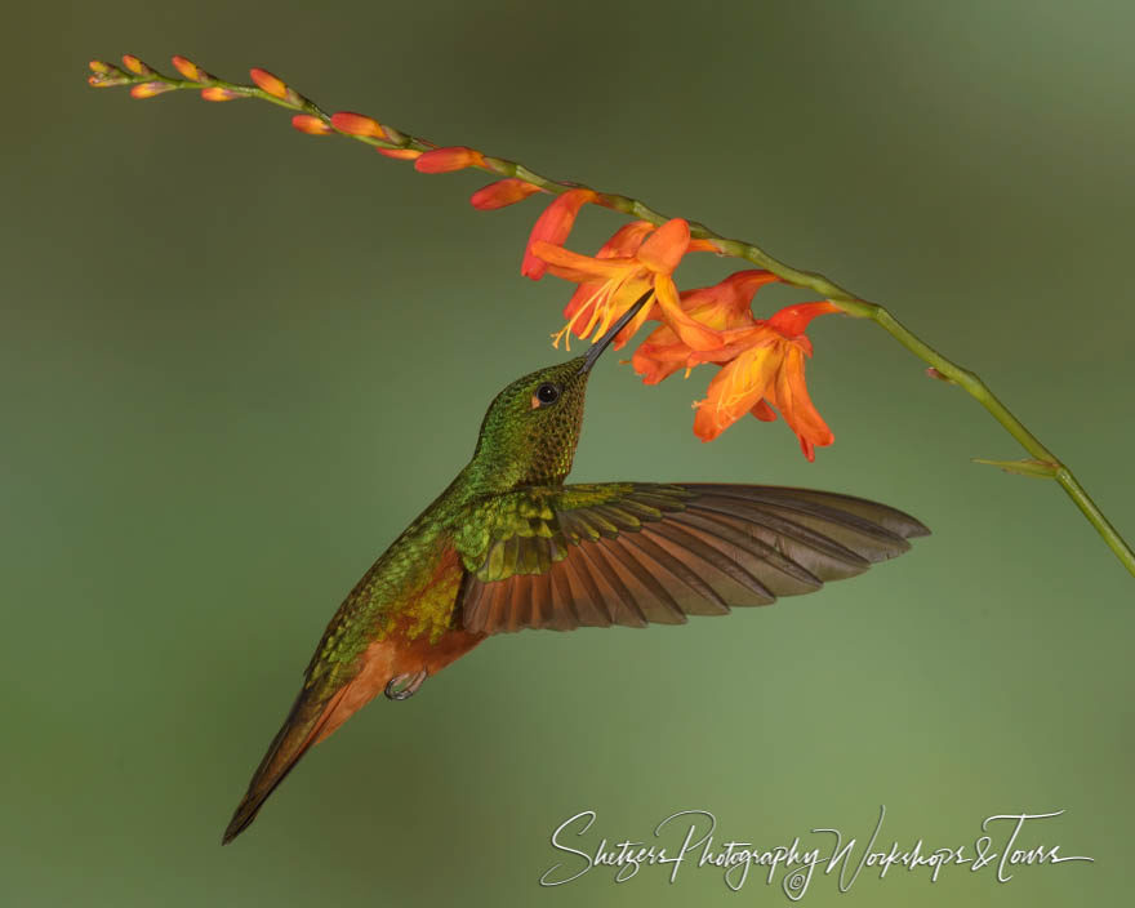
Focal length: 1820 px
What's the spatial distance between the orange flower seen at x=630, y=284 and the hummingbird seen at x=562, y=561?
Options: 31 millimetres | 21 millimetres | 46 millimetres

46 millimetres

